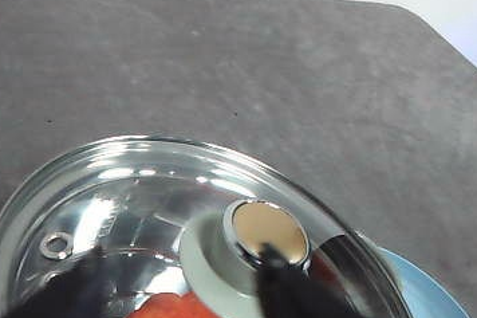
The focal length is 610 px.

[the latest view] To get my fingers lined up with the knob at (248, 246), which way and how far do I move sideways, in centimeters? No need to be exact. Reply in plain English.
Just about 3 centimetres to the right.

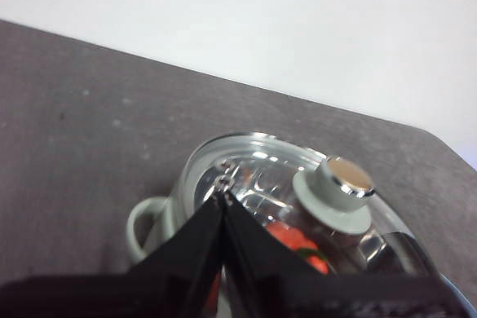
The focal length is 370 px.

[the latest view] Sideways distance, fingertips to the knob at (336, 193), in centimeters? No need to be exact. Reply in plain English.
My estimate is 9 centimetres to the right.

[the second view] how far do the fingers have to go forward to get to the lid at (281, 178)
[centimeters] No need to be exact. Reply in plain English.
About 25 centimetres.

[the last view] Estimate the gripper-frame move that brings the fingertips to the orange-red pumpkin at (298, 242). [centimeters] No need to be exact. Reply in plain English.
7 centimetres to the right, 14 centimetres down and 15 centimetres forward to get there.

